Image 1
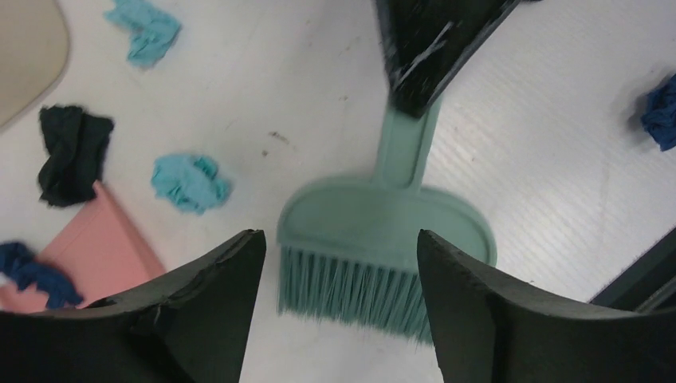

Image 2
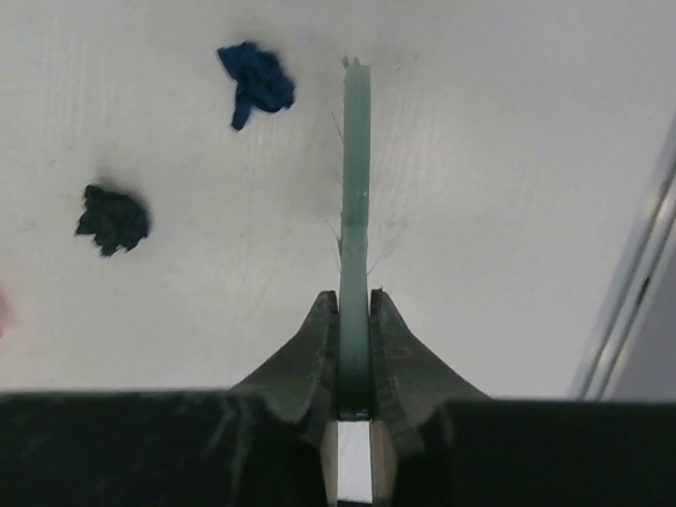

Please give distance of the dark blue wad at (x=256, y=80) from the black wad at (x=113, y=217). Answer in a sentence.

The black wad at (x=113, y=217) lies at a distance from the dark blue wad at (x=256, y=80) of about 13.5 cm.

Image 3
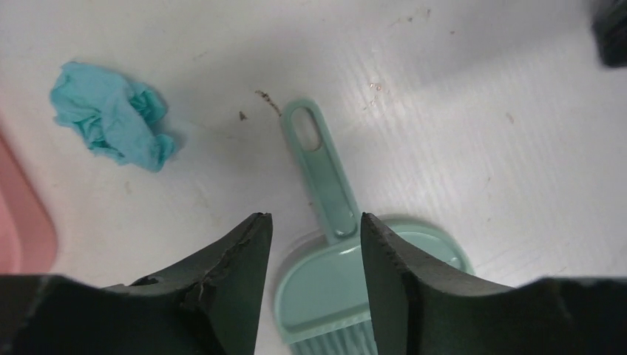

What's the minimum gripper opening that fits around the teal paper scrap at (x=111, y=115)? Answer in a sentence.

The breadth of the teal paper scrap at (x=111, y=115) is about 4.0 cm.

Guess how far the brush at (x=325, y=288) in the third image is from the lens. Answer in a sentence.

The camera depth at the brush at (x=325, y=288) in the third image is 19.2 cm.

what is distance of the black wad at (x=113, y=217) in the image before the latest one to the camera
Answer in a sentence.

The camera depth at the black wad at (x=113, y=217) in the image before the latest one is 33.8 cm.

